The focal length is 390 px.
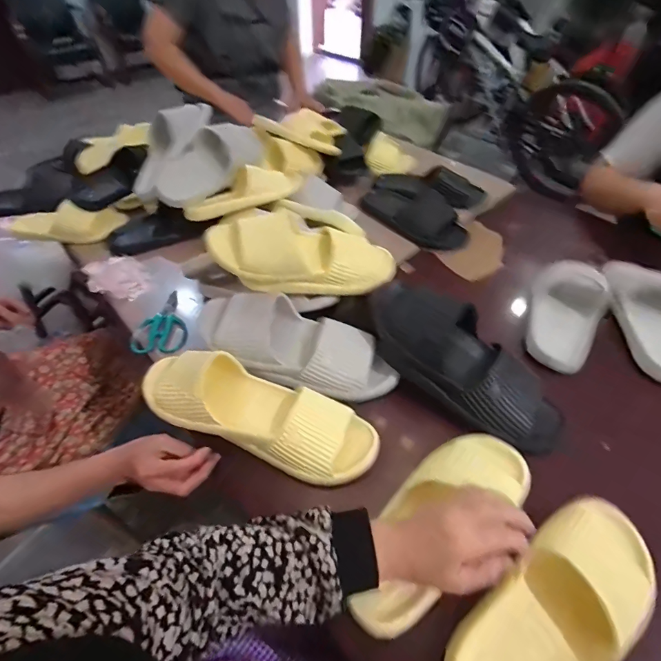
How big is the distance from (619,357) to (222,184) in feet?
2.670

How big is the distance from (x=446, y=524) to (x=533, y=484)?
0.643ft

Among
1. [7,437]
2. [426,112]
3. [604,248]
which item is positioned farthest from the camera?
[426,112]

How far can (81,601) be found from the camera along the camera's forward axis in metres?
0.231

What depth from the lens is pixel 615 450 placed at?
51.9 centimetres

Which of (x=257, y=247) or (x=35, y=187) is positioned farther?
(x=35, y=187)

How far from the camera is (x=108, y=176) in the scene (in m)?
0.905

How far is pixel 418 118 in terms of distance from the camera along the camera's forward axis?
1496mm

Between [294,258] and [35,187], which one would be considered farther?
[35,187]

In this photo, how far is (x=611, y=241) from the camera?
1.046 m

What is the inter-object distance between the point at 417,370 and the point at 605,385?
0.962ft

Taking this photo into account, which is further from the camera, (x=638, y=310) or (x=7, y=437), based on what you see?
(x=7, y=437)

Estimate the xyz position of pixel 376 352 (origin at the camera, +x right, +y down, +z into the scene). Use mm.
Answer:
(70, 34, 587)

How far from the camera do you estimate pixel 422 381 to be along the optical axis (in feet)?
1.869

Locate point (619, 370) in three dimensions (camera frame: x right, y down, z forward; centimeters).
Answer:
(45.6, 6.4, 60.7)

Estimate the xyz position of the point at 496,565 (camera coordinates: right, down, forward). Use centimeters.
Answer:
(15.8, 22.4, 36.7)

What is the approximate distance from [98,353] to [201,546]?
87.8 cm

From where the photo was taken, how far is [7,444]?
719 millimetres

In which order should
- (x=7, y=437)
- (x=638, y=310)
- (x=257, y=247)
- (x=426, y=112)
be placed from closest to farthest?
(x=257, y=247)
(x=638, y=310)
(x=7, y=437)
(x=426, y=112)

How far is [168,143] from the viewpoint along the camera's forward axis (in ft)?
2.786

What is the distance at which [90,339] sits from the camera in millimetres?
1054

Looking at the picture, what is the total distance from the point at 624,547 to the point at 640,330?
37.1 centimetres

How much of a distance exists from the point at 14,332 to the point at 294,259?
1.657 meters
